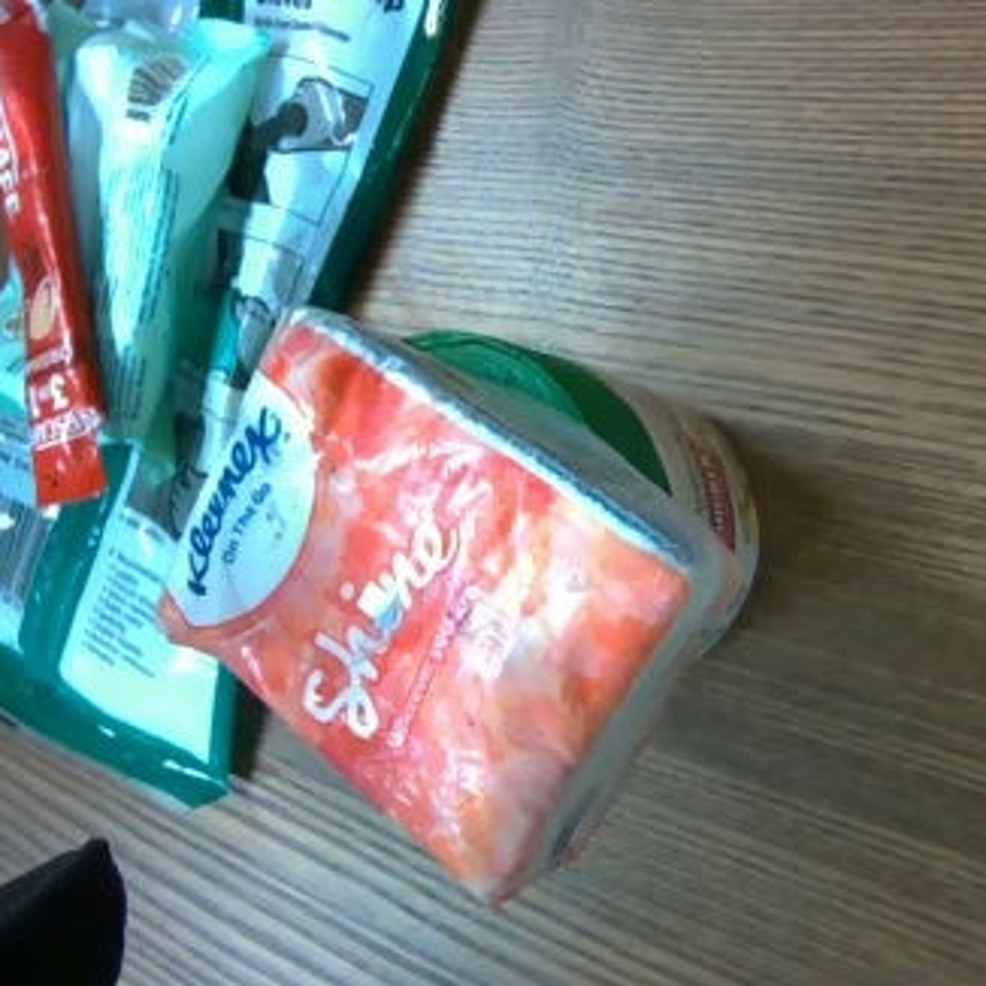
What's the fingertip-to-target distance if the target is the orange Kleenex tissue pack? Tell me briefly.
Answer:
47mm, roughly.
